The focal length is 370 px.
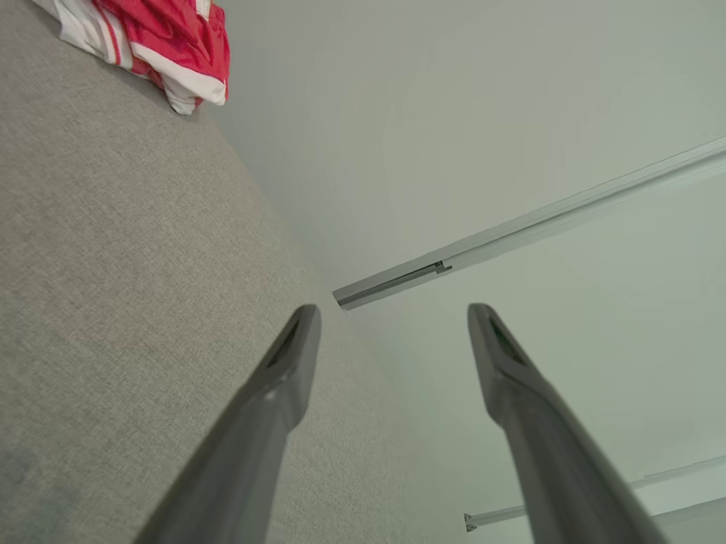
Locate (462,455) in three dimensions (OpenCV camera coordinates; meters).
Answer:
(0.309, 0.573, 1.101)

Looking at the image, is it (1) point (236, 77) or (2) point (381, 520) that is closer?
(2) point (381, 520)

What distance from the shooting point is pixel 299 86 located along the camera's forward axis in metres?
0.656

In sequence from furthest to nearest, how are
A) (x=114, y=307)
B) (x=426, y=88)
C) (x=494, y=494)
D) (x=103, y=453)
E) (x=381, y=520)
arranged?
(x=494, y=494) → (x=426, y=88) → (x=381, y=520) → (x=114, y=307) → (x=103, y=453)

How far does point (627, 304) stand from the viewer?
2.689ft

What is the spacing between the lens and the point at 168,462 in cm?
18.8

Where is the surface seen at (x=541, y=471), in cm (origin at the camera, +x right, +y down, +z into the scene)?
(3.0, 3.4, 5.8)

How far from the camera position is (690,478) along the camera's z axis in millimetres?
1114

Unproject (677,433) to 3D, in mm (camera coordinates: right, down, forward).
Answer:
(981, 504, 1012)

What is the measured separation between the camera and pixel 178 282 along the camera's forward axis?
244mm

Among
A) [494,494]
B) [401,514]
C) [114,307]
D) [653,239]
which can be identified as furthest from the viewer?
[494,494]

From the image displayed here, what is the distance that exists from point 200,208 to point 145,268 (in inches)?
3.38

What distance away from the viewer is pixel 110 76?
269mm

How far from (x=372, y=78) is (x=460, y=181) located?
0.795 feet

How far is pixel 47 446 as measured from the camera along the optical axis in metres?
0.149

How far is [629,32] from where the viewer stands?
0.579 metres

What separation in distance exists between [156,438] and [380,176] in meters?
0.609

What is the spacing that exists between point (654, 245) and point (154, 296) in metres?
0.926

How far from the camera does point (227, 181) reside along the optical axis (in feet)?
1.182

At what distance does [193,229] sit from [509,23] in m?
0.607

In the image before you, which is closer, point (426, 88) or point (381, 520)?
point (381, 520)

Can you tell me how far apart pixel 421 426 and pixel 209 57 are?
0.999 meters

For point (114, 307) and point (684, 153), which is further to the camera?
point (684, 153)
